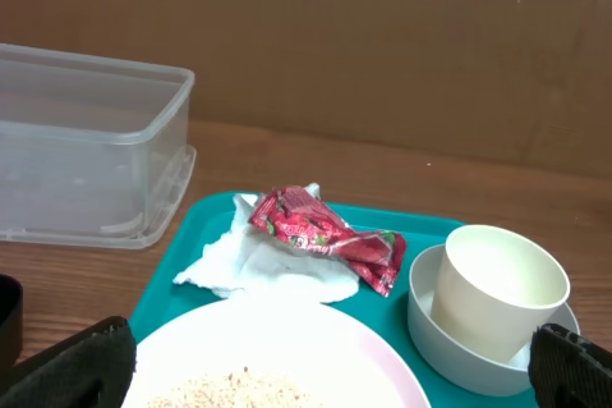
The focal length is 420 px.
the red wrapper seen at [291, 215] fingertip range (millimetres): 239
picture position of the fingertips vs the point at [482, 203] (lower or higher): lower
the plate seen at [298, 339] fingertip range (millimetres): 201
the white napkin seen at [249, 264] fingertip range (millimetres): 249
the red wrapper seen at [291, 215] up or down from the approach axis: down
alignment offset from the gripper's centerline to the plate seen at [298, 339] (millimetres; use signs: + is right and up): (-25, -142)
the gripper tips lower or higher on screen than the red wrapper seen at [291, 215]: lower
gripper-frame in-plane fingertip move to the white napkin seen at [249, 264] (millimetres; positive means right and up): (-68, -126)
